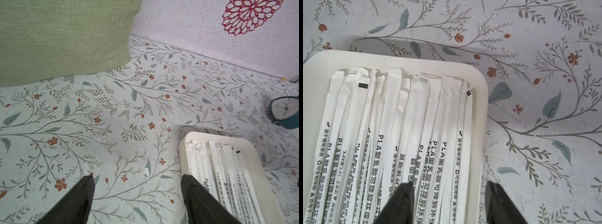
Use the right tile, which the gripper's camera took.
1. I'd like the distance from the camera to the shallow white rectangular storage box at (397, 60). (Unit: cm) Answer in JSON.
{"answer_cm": 21.3}
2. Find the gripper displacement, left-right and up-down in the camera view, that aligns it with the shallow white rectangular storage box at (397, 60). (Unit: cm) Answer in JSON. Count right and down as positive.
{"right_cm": -5.9, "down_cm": -1.9}
